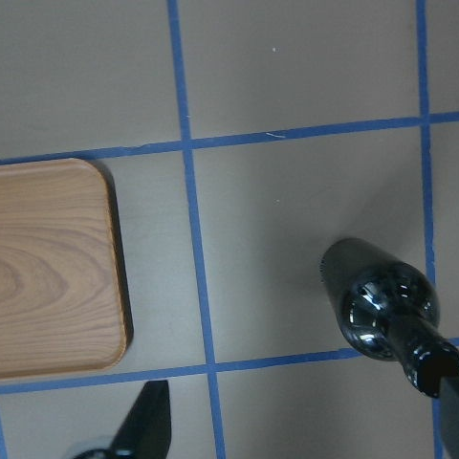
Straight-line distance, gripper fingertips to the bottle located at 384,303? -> 15.5 centimeters
